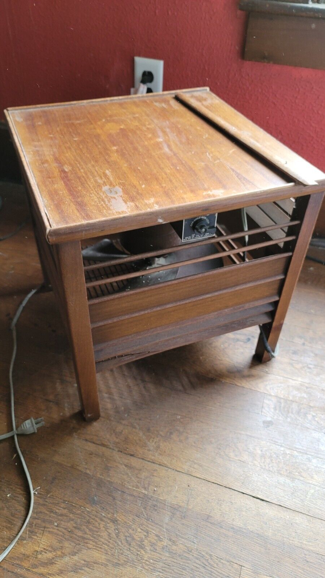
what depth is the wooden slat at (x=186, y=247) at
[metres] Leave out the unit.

1.28

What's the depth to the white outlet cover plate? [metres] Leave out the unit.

1.85

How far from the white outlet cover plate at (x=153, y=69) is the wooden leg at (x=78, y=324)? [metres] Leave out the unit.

0.90

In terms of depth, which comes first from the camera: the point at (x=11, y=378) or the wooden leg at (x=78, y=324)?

wooden leg at (x=78, y=324)

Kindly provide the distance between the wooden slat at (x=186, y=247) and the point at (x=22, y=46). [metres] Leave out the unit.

0.99

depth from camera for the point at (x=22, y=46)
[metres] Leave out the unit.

1.91

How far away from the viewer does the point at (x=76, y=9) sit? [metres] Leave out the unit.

1.80

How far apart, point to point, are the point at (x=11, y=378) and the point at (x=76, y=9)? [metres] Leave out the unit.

1.00

